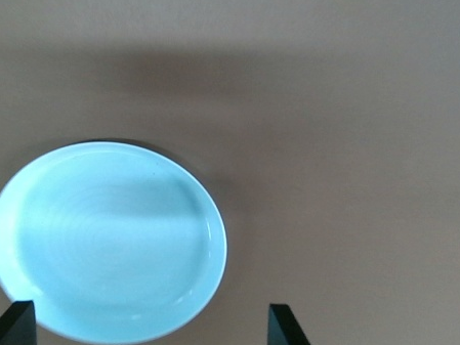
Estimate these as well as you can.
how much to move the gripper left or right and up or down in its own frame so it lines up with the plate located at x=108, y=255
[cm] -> left: 4.9 centimetres and down: 3.0 centimetres
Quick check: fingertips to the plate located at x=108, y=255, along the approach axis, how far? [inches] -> 6.4 inches
